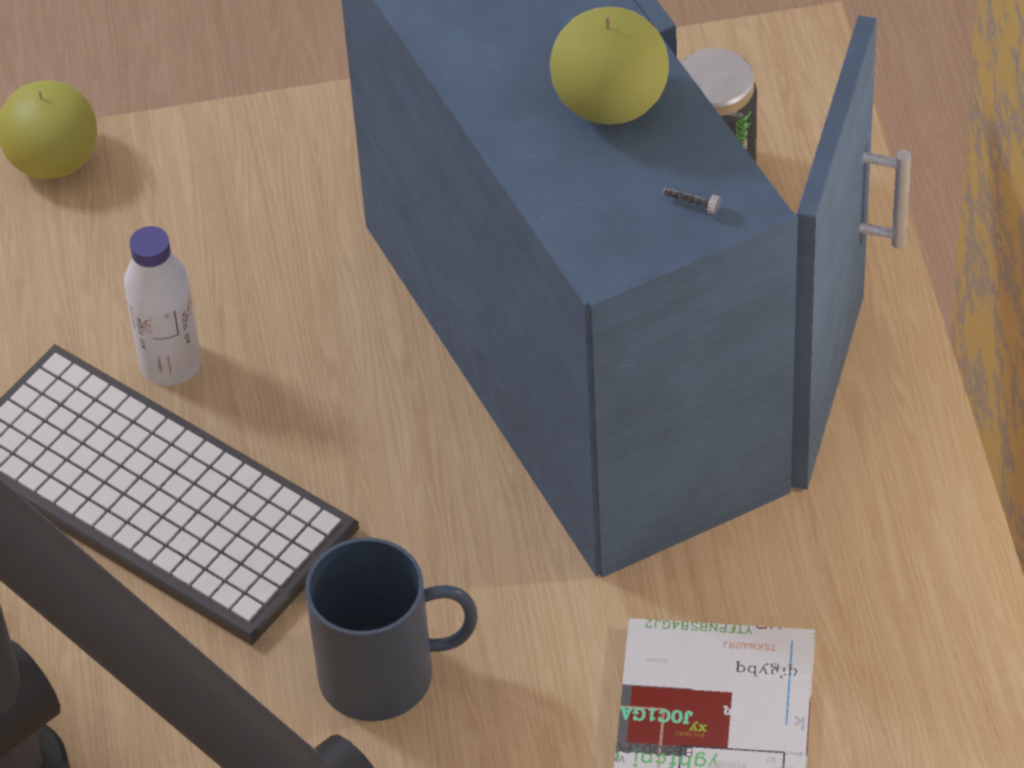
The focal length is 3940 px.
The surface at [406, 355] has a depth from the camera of 3.07 m.
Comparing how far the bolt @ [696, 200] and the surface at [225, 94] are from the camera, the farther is the surface at [225, 94].
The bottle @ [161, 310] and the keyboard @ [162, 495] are 0.14 m apart.
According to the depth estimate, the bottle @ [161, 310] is 2.99 m from the camera.
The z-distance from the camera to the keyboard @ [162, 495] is 2.98 m.
